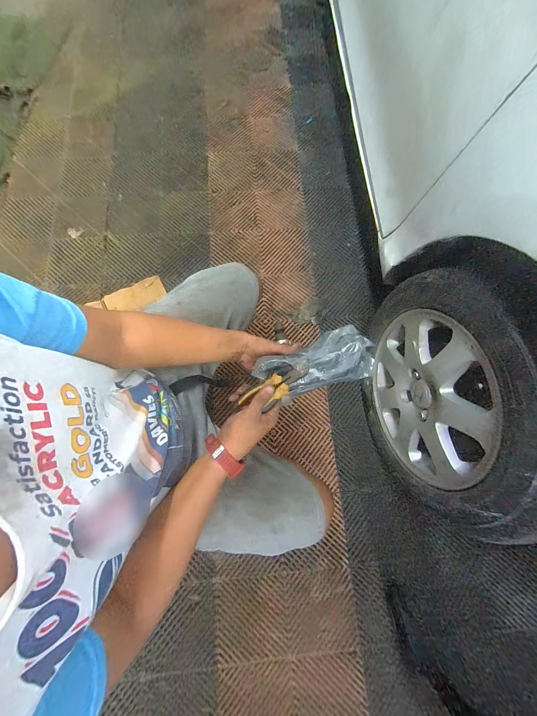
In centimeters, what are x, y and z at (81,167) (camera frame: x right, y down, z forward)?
(-80.4, -81.8, 104.3)

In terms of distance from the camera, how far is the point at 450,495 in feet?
1.63

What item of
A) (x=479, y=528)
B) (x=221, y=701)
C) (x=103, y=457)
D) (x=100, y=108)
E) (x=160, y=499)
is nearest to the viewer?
(x=103, y=457)

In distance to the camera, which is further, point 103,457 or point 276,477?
point 276,477

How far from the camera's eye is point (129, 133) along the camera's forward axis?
3.646 feet

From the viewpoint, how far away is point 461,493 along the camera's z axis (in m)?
0.47

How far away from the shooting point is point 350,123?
1144 millimetres

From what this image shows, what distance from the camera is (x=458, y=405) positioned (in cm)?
47.9

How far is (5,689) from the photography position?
0.16m

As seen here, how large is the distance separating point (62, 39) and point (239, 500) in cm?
228.3

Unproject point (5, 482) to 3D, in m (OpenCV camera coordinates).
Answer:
(-0.193, 0.092, 0.179)

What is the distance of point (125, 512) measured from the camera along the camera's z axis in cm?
28.7

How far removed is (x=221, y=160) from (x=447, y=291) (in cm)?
109.7

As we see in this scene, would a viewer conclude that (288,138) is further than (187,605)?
Yes

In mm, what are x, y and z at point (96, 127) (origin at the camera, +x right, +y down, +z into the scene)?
(-738, -989, 1042)

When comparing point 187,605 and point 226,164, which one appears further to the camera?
point 226,164

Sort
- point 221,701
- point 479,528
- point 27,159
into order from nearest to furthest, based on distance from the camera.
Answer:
1. point 479,528
2. point 221,701
3. point 27,159

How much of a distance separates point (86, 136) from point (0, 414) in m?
1.43

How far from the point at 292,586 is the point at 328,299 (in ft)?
3.08

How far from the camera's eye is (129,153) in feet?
3.56

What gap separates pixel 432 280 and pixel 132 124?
4.818ft

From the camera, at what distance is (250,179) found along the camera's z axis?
105.7 centimetres

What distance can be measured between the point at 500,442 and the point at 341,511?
0.54m
